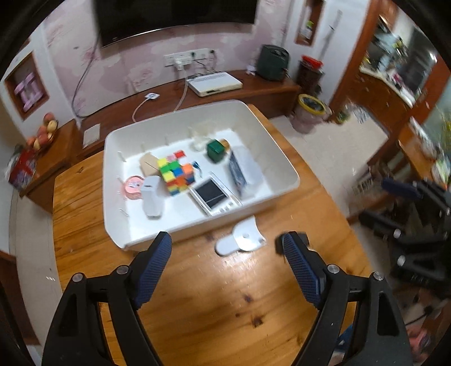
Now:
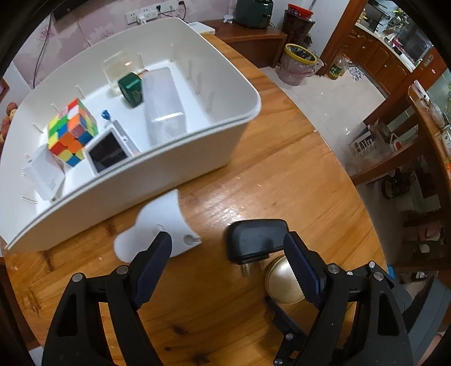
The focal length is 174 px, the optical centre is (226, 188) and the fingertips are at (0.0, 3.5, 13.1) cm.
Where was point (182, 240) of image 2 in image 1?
[258, 241]
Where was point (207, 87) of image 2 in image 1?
[264, 160]
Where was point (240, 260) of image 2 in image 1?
[283, 254]
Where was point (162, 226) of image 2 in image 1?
[247, 234]
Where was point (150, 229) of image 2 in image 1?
[241, 236]
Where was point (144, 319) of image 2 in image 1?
[226, 293]
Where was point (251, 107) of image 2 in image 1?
[294, 181]
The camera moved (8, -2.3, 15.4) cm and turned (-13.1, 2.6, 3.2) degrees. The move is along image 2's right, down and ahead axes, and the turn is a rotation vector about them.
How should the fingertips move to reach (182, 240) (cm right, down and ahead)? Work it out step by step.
In image 1: (258, 241)
Lens distortion: too large to triangulate
Estimated depth ≈ 13.8 cm
Right of the camera ≈ -3.7 cm
Down from the camera ≈ 4.4 cm
From the fingertips = (right, down, depth) - fingertips = (-3.7, 4.4, 13.8) - (0.0, 3.5, 13.1) = (-3.7, 0.9, 0.7) cm
Is that point where the fingertips would close? maybe
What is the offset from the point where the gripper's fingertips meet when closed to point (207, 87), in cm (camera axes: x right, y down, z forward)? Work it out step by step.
In image 1: (264, 160)
Lens distortion: too large to triangulate
Estimated depth ≈ 17.3 cm
Right of the camera ≈ -2.2 cm
Down from the camera ≈ -11.5 cm
From the fingertips = (right, down, depth) - fingertips = (-2.2, -11.5, 17.3) - (0.0, 3.5, 13.1) = (-2.2, -15.0, 4.2) cm
Is that point where the fingertips would close? no
